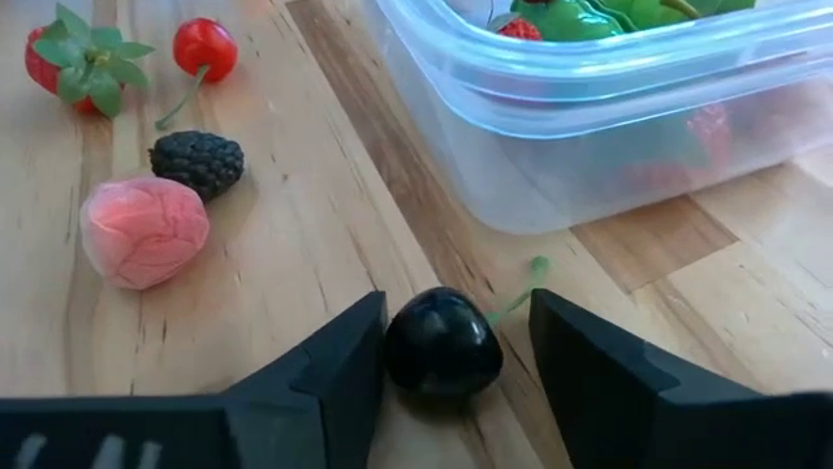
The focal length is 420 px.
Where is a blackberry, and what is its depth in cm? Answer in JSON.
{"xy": [197, 162], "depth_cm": 12.9}
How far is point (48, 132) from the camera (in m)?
0.17
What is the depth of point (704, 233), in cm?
12.6
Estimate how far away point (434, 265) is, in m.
0.12
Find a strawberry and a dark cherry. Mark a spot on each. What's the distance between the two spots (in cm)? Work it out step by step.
Strawberry: pixel (78, 59), depth ≈ 16.0 cm
Dark cherry: pixel (443, 341), depth ≈ 8.9 cm
Difference in the image plane ≈ 16.4 cm
Depth difference = 16.0 - 8.9 = 7.1 cm
Straight-line distance = sqrt(difference in the image plane^2 + depth difference^2) = sqrt(16.4^2 + 7.1^2) = 17.9 cm
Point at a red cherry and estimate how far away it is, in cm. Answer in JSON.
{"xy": [203, 48], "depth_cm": 17.5}
